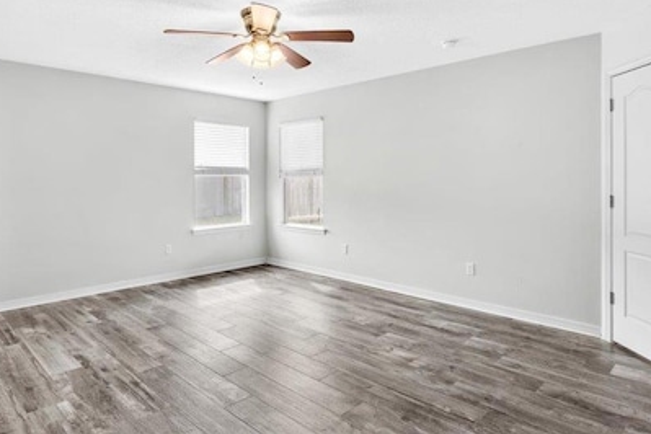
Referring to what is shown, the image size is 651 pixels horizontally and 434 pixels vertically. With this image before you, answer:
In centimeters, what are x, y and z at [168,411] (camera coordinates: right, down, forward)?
(-92, 113, 256)

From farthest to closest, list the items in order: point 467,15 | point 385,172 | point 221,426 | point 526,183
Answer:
point 385,172 → point 526,183 → point 467,15 → point 221,426

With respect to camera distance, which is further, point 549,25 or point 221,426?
point 549,25

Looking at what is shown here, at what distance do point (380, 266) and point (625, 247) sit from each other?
2.56 m

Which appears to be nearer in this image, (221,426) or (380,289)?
(221,426)

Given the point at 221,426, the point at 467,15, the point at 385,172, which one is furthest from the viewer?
the point at 385,172

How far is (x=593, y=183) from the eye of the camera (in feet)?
12.1

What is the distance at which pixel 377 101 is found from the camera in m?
5.17

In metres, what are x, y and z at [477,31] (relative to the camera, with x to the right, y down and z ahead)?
(1.27, -1.56, 3.47)

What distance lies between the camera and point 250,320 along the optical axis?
4127mm

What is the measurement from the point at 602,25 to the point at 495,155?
1.40 meters

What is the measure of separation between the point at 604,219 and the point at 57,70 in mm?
5594

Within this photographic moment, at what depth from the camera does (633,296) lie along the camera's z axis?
3.37 m

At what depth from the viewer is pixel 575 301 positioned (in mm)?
3869

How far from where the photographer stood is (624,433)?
2.40m

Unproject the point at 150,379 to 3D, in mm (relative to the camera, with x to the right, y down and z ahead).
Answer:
(-1193, 1090, 2952)

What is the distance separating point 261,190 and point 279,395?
14.0 ft

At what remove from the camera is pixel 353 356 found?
334 cm

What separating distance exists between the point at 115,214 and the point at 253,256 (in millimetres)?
2210

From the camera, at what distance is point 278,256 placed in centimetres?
664

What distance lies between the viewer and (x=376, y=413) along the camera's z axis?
2567mm

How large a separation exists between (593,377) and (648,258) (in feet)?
3.24

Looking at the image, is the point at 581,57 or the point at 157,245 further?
the point at 157,245
